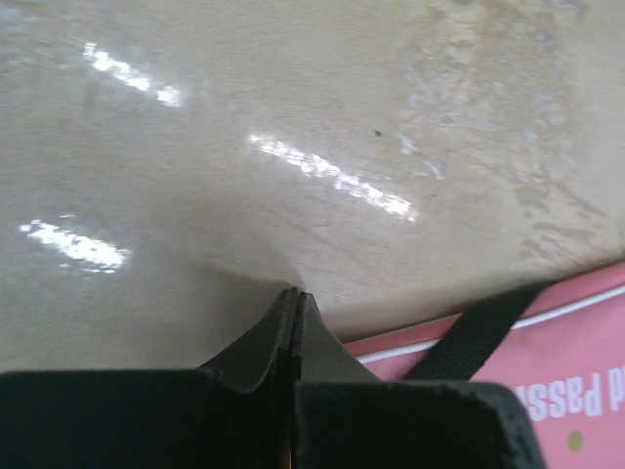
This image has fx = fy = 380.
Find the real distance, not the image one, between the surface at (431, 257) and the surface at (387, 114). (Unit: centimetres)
6.4 cm or so.
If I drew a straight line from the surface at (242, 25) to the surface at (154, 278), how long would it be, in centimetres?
Somewhere around 9.3 cm.
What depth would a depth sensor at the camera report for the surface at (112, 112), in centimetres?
The depth is 12.1 cm.
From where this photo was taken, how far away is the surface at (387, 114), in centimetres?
14.8 cm.
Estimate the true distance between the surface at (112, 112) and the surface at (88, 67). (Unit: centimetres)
It's about 1.4 cm.
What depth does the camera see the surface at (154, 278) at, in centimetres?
I'd say 13.5 cm.
